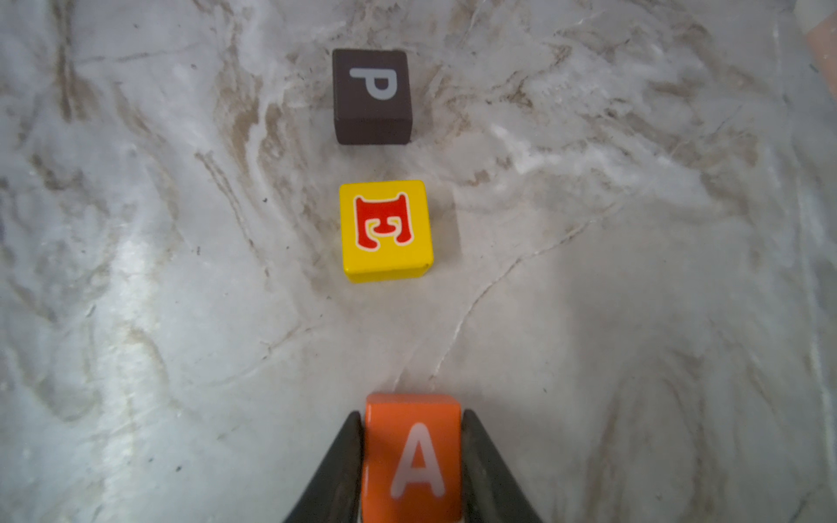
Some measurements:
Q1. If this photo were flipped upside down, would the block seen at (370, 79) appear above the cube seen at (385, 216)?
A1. no

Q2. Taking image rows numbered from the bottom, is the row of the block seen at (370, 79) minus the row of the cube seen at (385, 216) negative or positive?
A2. positive

